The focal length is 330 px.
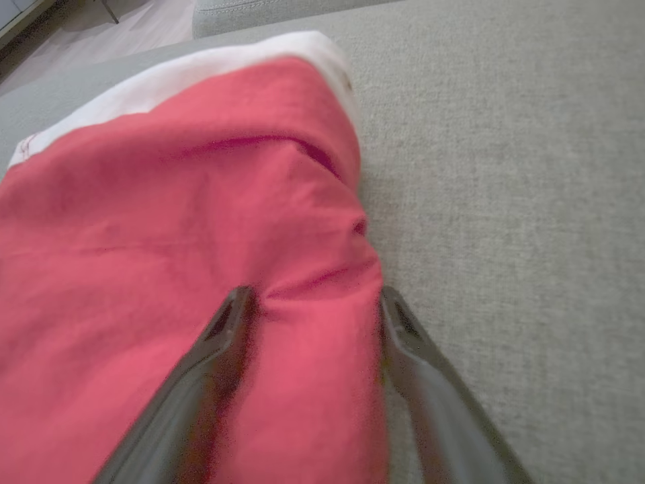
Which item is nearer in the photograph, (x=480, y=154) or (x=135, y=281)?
(x=135, y=281)

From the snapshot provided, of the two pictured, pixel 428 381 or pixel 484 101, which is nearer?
pixel 428 381

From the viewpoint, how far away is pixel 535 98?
156 mm

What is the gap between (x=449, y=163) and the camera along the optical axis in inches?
5.55

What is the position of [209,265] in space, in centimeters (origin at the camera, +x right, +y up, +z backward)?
(-4.2, -0.9, -12.2)

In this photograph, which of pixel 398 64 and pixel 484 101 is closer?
pixel 484 101

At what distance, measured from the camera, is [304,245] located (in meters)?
0.11

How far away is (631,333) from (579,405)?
2.8cm

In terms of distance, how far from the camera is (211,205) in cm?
12.2

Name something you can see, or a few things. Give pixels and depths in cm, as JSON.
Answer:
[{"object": "red garment", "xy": [146, 234], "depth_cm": 12.6}]

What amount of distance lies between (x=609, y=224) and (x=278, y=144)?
11.7 centimetres

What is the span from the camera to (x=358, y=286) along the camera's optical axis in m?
0.11

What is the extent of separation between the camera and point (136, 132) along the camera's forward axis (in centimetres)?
12.0

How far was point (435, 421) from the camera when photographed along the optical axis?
0.211 ft

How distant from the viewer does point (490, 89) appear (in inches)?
6.47

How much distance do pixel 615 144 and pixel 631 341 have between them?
0.08 meters

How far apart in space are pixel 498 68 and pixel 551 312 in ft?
0.43

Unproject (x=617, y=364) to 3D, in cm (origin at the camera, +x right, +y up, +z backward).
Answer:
(8.4, -3.5, -9.2)
